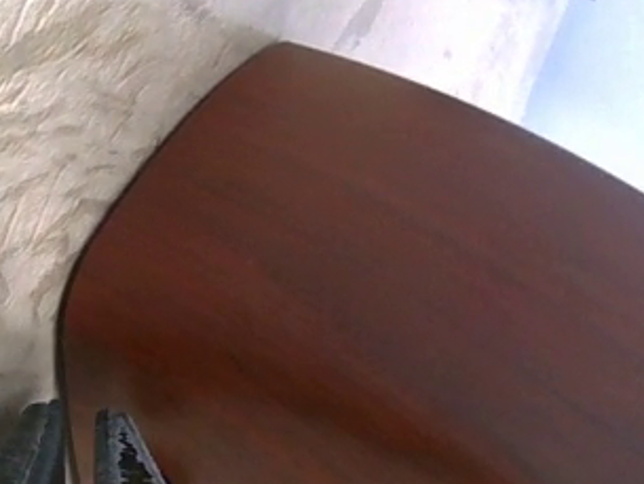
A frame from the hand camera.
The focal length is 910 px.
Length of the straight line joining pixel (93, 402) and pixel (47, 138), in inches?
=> 1.9 inches
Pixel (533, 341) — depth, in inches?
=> 5.5 inches
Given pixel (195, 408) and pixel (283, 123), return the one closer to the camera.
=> pixel (195, 408)
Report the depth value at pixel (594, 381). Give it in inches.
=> 5.5 inches
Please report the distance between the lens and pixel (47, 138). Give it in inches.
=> 4.7 inches
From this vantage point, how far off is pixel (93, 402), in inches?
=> 5.7 inches
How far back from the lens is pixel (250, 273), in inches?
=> 5.4 inches
